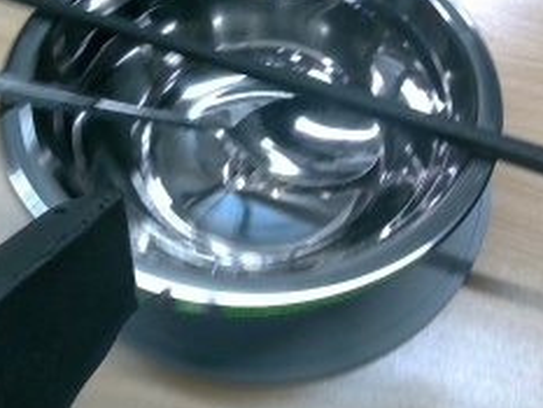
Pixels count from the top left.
Has the dark round disc at (306, 348) got more than 100 mm of space between it and the camera? Reply YES or NO.
Answer:
YES
Of the surface at (511, 129) and the surface at (54, 185), which lies nearer to the camera?
Answer:
The surface at (54, 185)
The surface at (511, 129) and the dark round disc at (306, 348): distance?
Answer:
119 mm
Give me the direct distance from the surface at (54, 185) to the surface at (234, 10).
Answer:
96 mm
From where this photo was taken, how far away is the surface at (234, 10)?
Answer:
185 mm
quick check: the surface at (196, 248) or the surface at (478, 15) closer to cam?
Answer:
The surface at (196, 248)
For this image, determine the depth of the surface at (534, 264).
Answer:
165 mm
